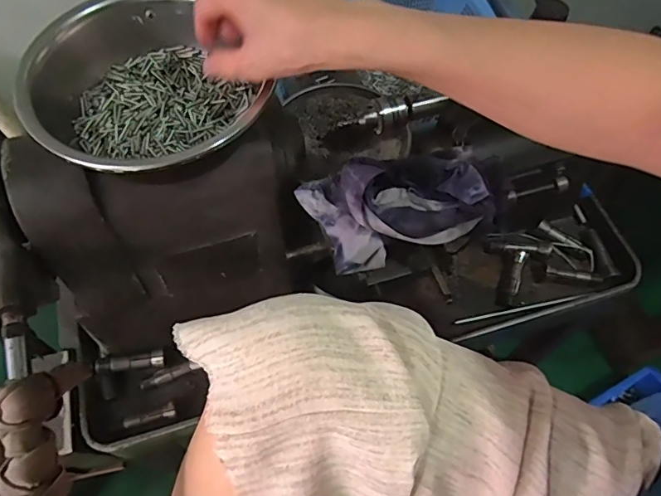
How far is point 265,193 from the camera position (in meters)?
0.451

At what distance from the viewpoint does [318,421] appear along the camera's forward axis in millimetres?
307

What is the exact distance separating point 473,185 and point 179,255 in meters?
0.275

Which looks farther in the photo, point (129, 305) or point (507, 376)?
point (129, 305)

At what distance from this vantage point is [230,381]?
325 millimetres

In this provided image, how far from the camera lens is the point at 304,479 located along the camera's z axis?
1.043 ft

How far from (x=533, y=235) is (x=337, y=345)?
0.467 metres

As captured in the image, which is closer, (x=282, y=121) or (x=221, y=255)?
(x=282, y=121)

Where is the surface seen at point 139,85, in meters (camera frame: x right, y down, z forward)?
(-0.157, -0.133, 0.407)

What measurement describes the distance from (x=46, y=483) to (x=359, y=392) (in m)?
0.227

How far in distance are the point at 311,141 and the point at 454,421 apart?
324 millimetres

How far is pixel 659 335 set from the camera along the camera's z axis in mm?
1117

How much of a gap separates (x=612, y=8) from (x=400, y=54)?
100.2 cm

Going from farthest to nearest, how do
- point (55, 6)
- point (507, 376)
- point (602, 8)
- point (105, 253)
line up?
point (602, 8), point (55, 6), point (105, 253), point (507, 376)

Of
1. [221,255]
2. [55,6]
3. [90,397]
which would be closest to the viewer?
[221,255]

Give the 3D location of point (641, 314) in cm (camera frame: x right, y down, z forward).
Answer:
(67.7, 14.6, 111.4)

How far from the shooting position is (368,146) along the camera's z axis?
1.777 ft

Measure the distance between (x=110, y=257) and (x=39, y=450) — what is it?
164 millimetres

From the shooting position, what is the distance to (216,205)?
44.0cm

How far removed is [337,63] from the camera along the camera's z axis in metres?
0.311

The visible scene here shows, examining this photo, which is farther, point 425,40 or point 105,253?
point 105,253

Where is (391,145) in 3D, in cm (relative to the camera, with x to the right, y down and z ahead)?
(6.6, -11.1, 54.7)

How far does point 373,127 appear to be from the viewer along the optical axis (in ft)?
1.593
